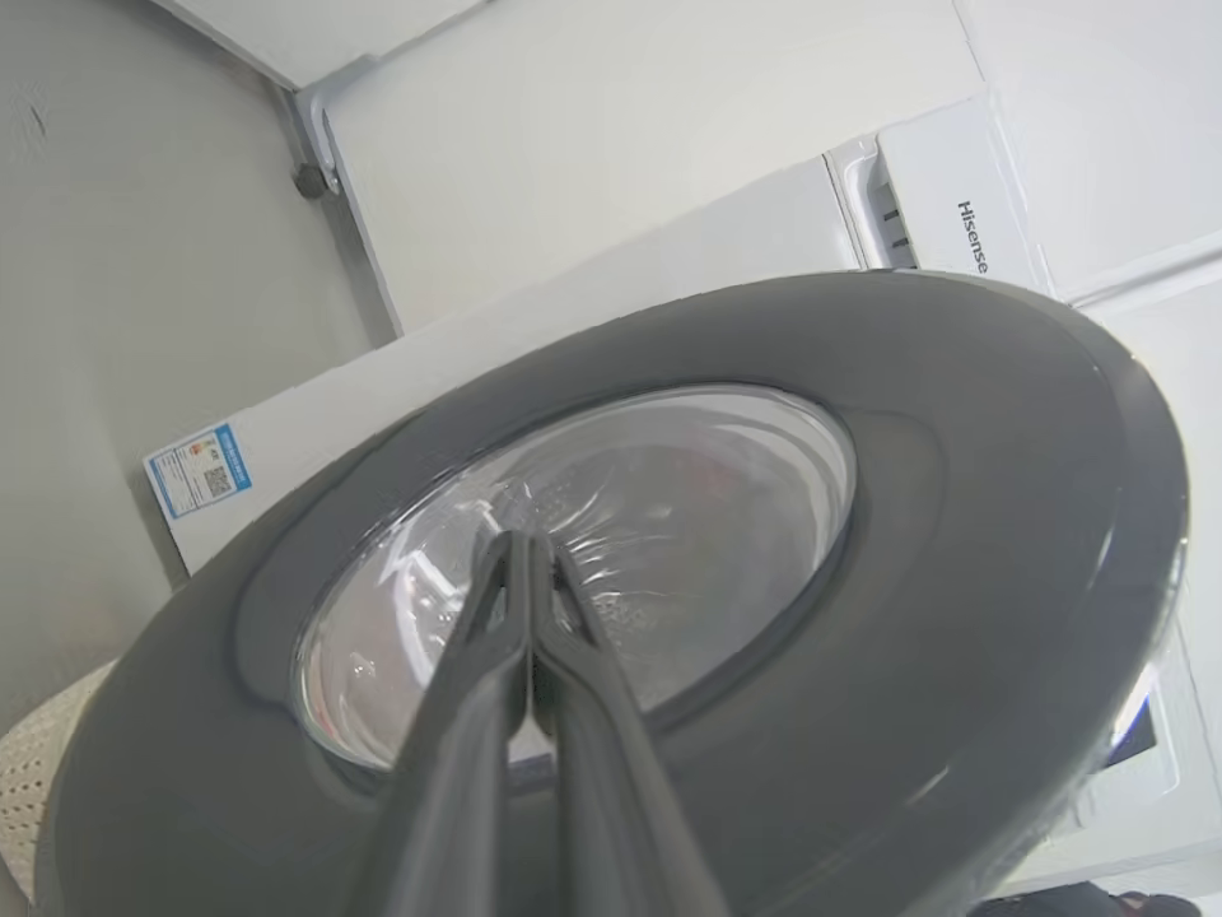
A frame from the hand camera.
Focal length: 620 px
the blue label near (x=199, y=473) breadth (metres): 0.07
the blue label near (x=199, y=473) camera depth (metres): 0.58
